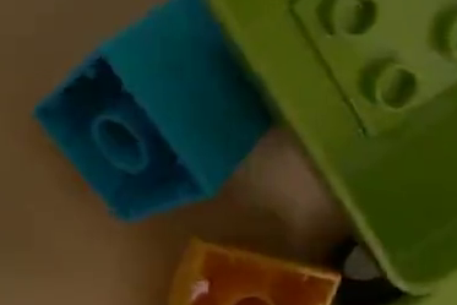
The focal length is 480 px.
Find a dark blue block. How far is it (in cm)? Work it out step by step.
Location: (159, 115)
Opposite edges: (108, 41), (213, 193)
Apparent size = √((213 - 108)² + (193 - 41)²) = 185 px
Real size ≈ 3.2 cm
Depth = focal length · real size / apparent size = 480 · 3.2 / 185 = 8.3 cm
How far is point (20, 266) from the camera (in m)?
0.122
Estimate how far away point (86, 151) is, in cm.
10.2
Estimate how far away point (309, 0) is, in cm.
8.8
